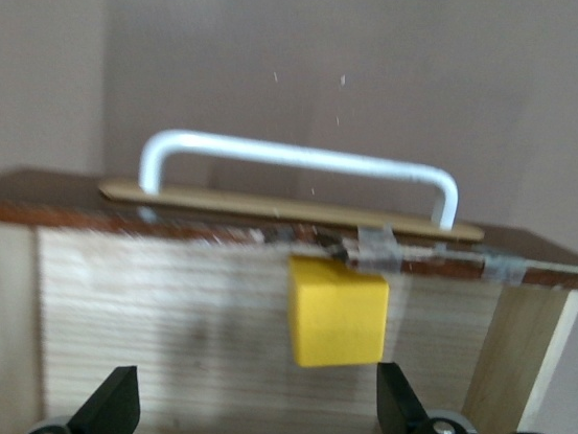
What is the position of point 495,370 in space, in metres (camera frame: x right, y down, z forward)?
(0.139, 0.104, 0.270)

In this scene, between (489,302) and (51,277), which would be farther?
(489,302)

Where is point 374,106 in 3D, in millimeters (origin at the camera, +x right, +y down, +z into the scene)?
(73, -94, 345)

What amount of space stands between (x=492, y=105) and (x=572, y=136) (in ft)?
0.281

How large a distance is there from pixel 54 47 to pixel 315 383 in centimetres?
31.8

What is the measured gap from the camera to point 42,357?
0.256m

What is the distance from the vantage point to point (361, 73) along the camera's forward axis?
335 mm

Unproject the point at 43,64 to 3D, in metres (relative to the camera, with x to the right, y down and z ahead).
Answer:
(-0.190, -0.118, 0.311)

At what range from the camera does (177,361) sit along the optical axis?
26.8cm

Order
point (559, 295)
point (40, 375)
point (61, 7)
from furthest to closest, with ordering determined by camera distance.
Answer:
1. point (61, 7)
2. point (40, 375)
3. point (559, 295)

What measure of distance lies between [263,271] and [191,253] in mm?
46

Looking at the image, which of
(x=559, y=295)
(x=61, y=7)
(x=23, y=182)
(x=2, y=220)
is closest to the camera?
(x=2, y=220)

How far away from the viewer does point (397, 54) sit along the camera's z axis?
33.2cm

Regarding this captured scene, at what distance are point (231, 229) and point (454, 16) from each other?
0.274 m

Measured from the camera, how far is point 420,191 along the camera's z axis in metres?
0.373

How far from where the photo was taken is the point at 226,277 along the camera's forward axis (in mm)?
252

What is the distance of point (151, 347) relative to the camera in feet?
0.861

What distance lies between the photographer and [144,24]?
0.309m

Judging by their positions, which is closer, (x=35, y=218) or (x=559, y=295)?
(x=35, y=218)

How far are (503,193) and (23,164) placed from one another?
0.427 m

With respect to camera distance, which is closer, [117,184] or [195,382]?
[117,184]

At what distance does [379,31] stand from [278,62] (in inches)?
3.33

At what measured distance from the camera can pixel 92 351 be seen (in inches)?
10.22
